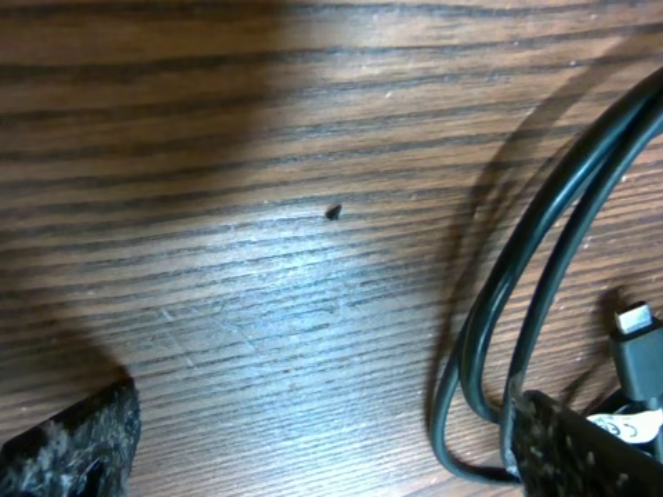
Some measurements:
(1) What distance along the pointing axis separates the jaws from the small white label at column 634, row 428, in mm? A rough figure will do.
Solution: 27 millimetres
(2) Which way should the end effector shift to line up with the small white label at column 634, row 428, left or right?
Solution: right
